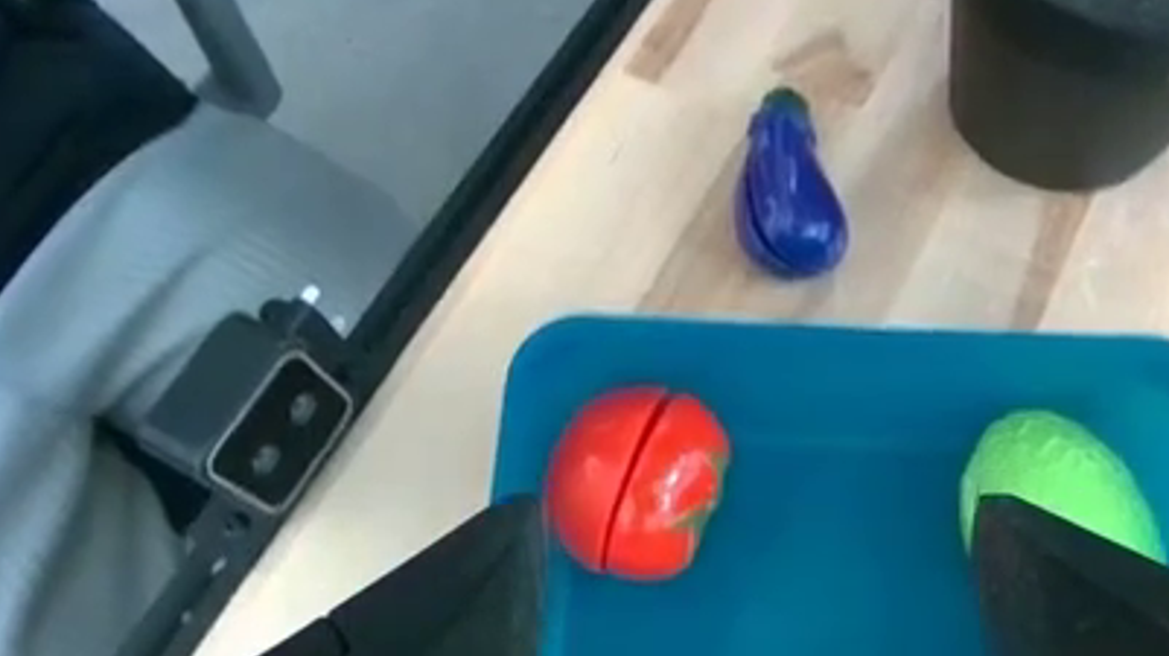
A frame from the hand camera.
(1) Looking at the picture, what's the actual width of the glossy split red tomato at 636,459? A rough figure will do. Use a full sentence.
Solution: The width of the glossy split red tomato at 636,459 is 46 millimetres.
(2) Camera distance of the glossy split red tomato at 636,459? A rough figure will do. Use a full sentence.
Solution: Measured from the camera, the glossy split red tomato at 636,459 is 250 millimetres away.
